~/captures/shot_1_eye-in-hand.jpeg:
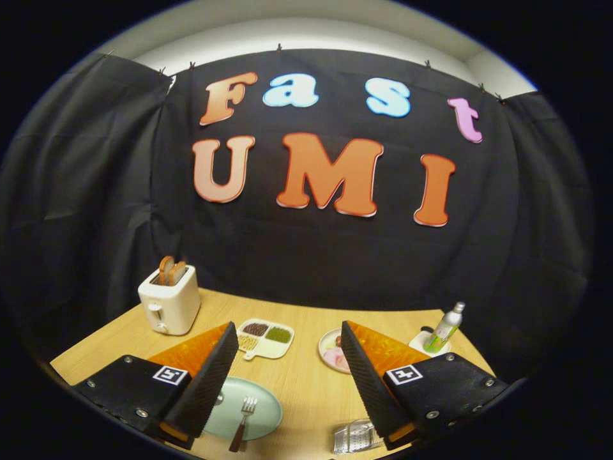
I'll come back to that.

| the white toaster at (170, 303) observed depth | 41.3 centimeters |
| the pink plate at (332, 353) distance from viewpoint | 44.3 centimeters |
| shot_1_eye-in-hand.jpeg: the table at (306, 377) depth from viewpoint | 36.5 centimeters |
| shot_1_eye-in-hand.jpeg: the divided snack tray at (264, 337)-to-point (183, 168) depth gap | 25.4 centimeters |
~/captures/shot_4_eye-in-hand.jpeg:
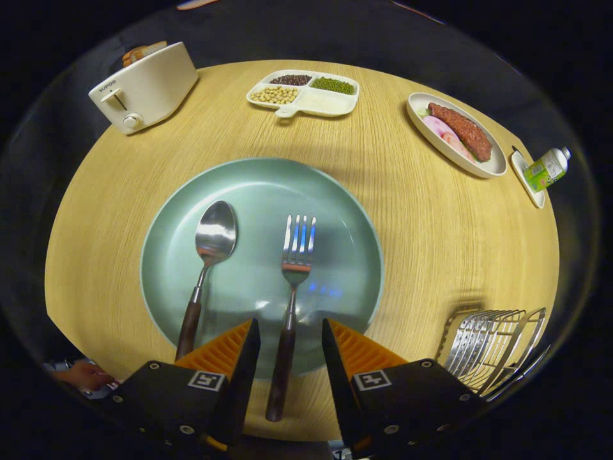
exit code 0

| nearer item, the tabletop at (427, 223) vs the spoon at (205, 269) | The spoon |
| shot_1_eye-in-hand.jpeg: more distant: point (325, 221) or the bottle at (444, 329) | Point (325, 221) |
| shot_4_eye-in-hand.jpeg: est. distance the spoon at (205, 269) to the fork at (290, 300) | 7.7 centimeters |
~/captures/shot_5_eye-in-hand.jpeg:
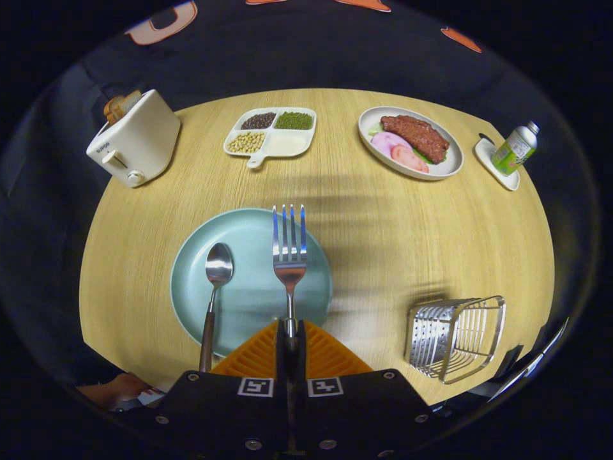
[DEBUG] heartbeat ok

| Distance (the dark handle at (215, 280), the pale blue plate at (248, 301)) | 5.2 centimeters |
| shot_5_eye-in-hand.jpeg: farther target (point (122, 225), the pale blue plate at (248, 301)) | Point (122, 225) |
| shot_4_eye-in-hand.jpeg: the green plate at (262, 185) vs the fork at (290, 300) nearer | The fork |
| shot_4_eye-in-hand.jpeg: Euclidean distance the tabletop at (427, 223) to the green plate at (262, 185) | 17.4 centimeters |
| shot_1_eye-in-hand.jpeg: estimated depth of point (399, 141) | 63.2 centimeters |
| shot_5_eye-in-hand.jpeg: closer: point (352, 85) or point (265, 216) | Point (265, 216) |
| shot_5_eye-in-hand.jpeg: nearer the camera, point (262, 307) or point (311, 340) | Point (311, 340) |
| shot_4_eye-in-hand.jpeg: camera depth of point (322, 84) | 26.6 centimeters |
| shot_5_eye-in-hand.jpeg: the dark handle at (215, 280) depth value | 23.8 centimeters |
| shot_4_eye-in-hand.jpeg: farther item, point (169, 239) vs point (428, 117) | Point (428, 117) |
